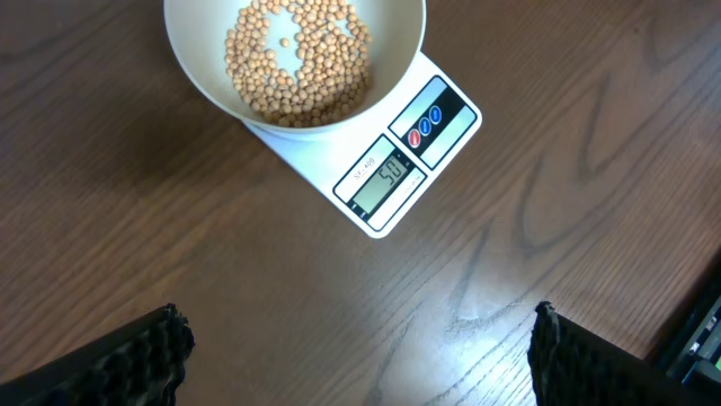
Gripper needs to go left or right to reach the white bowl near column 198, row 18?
left
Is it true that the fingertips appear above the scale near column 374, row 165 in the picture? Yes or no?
No.
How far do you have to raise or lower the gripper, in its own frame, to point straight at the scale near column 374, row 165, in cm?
down: 3.7
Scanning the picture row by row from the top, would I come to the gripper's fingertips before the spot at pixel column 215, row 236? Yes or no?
No.
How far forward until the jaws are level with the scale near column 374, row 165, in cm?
22.6
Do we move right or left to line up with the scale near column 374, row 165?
right
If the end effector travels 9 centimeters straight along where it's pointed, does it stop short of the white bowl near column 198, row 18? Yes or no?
Yes.
